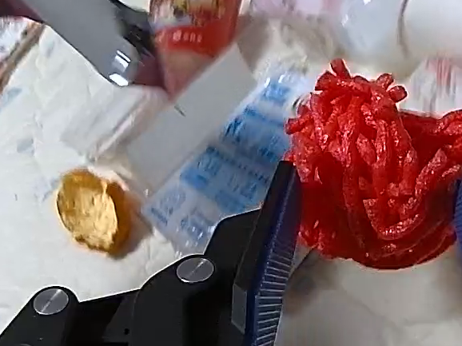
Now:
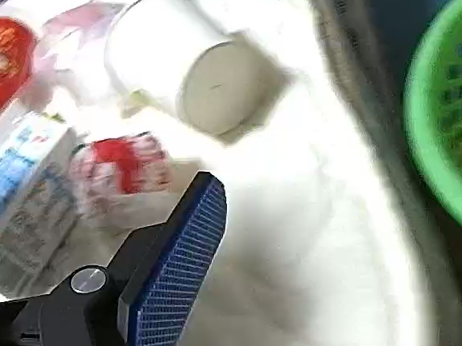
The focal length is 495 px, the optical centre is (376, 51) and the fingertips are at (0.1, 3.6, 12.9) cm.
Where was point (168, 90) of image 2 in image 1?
out of view
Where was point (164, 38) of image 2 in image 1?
out of view
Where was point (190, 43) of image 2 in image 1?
out of view
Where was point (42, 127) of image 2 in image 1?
[300, 85]
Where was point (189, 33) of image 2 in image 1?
out of view
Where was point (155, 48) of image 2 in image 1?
out of view
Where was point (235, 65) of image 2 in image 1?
out of view
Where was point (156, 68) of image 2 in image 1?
out of view
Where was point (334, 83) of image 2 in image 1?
out of view
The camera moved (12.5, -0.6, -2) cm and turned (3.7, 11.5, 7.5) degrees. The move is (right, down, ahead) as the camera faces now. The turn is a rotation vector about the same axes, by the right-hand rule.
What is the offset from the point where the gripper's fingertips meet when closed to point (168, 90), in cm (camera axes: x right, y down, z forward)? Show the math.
Same point in image 1: out of view, so can't triangulate
Depth ≈ 23.4 cm
Right of the camera ≈ -10.5 cm
Down from the camera ≈ 2.0 cm
Offset = (right, down, depth) − fingertips = (-10.5, 2.0, 23.4) − (0.1, 3.6, 12.9) = (-10.6, -1.6, 10.5) cm
Would closing now pinch that exact spot? no
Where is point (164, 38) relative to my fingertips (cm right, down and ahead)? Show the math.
Same point in image 1: out of view, so can't triangulate
Depth ≈ 24.8 cm
Right of the camera ≈ -11.4 cm
Down from the camera ≈ -0.7 cm
Offset = (right, down, depth) − fingertips = (-11.4, -0.7, 24.8) − (0.1, 3.6, 12.9) = (-11.5, -4.3, 11.9) cm
Would closing now pinch that exact spot? no
